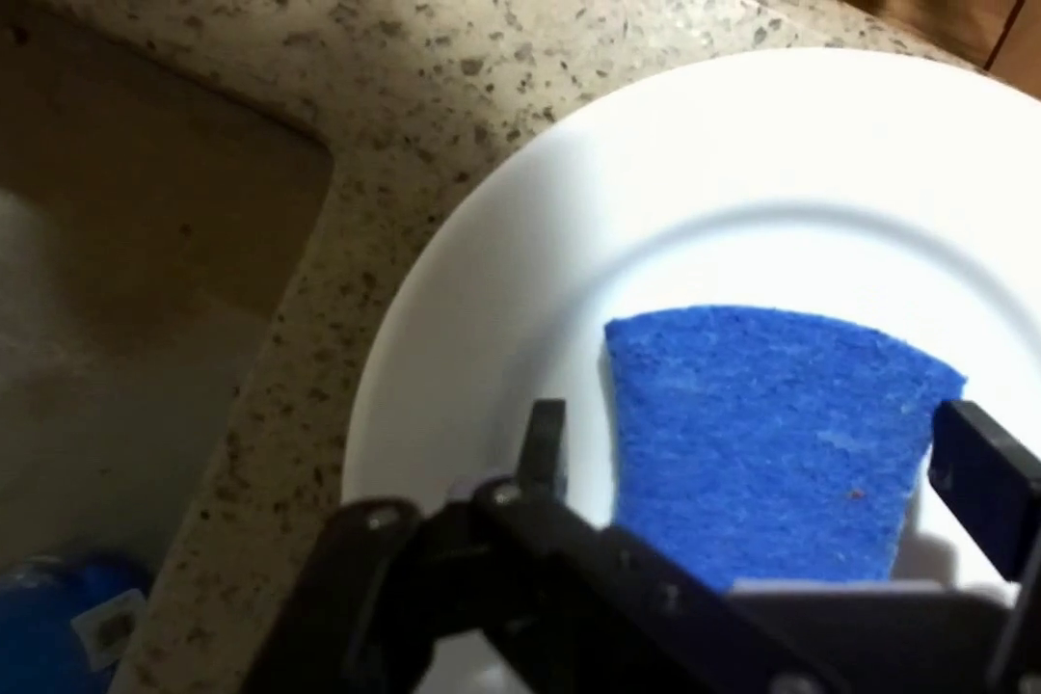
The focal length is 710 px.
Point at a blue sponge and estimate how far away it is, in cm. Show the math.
Location: (775, 401)
Endpoints: (618, 453), (929, 436)
Size in the image = sqrt((929 - 618)^2 + (453 - 436)^2) = 311 px
True size: about 7.3 cm
Distance = focal length * true size / size in the image = 710 * 7.3 / 311 = 16.7 cm
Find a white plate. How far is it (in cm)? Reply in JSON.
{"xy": [847, 184], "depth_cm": 16.6}
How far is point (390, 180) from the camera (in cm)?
18.1
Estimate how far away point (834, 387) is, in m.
0.166
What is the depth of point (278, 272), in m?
0.340
